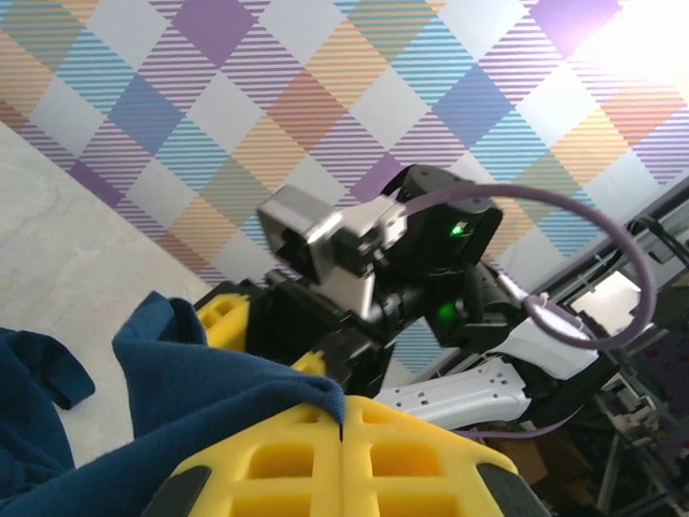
Operator: Distance of the point at (632, 156) from the lens?
Robot: 64.8 cm
Operator: Is the point at (600, 363) farther from the camera than the point at (549, 262), or is it the other way around?
Robot: The point at (549, 262)
Operator: Which would the camera see as farther away: the point at (99, 259) or the point at (486, 126)?
Robot: The point at (486, 126)
Operator: Check whether the distance from the camera to the point at (72, 129) is below 48 cm.
Robot: No
Operator: What depth does the camera see the point at (303, 430) at?
Robot: 7.4 cm
